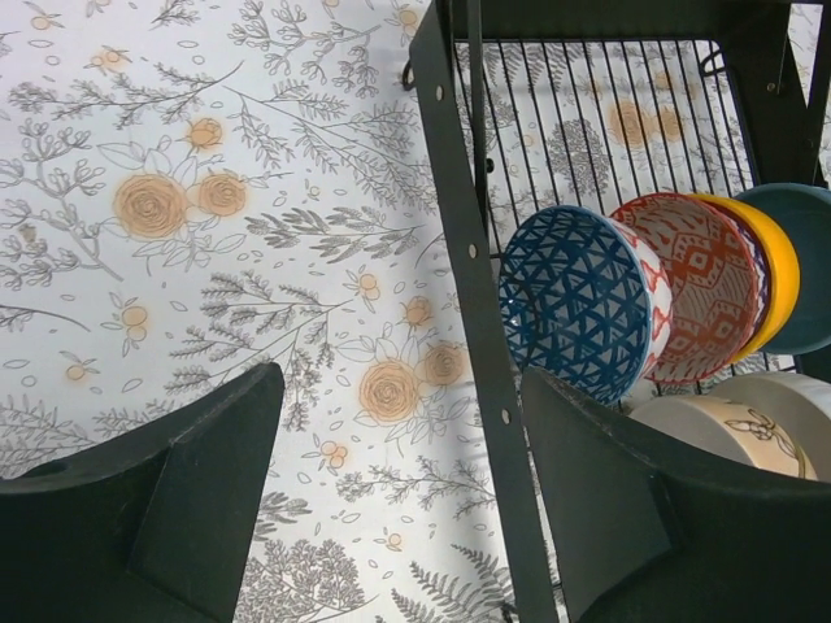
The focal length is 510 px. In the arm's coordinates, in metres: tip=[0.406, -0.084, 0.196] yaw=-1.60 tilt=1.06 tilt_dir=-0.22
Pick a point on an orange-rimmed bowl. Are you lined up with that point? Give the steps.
Orange-rimmed bowl: at (783, 265)
Going straight down, the gripper lands at: (315, 386)
Offset right in the picture ≈ 0.240 m
Offset up in the picture ≈ 0.067 m
Picture right, in the arm's axes = (cos(yaw), sin(yaw)) = (cos(-1.60), sin(-1.60)) = (-0.029, -1.000)
Picture up, in the arm's axes = (-sin(yaw), cos(yaw)) = (1.000, -0.029)
Move = offset right × picture right + offset up × picture up = 0.240 × (-0.029, -1.000) + 0.067 × (1.000, -0.029) = (0.060, -0.242) m
New position = tip + move = (0.406, -0.084) + (0.060, -0.242) = (0.466, -0.326) m
Length of the move = √(0.060² + (-0.242)²) = 0.249 m
Lined up (within 0.02 m)? 0.249 ≥ 0.02, so no
